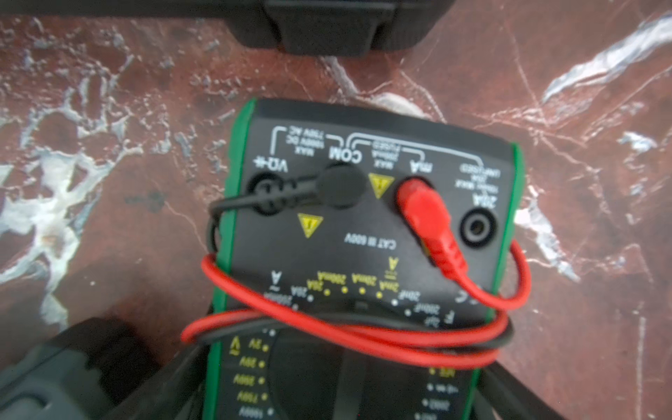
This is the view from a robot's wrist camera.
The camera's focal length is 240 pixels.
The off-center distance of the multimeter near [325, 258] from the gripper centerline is 0.002 metres left.
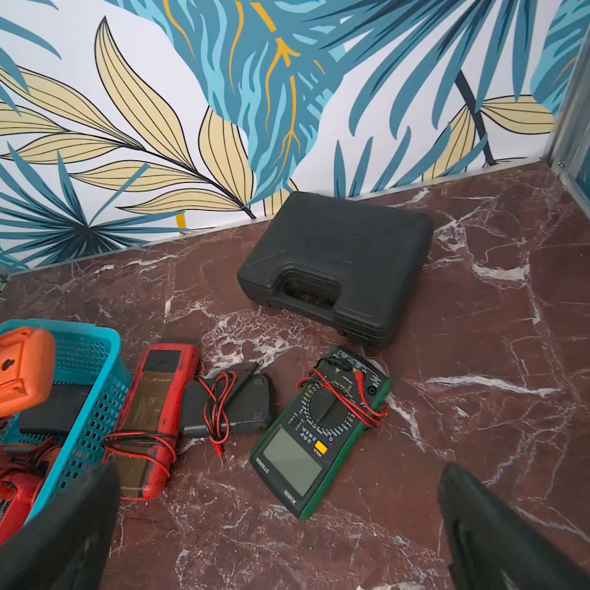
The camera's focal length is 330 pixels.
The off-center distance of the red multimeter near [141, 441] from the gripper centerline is 0.165 metres left.
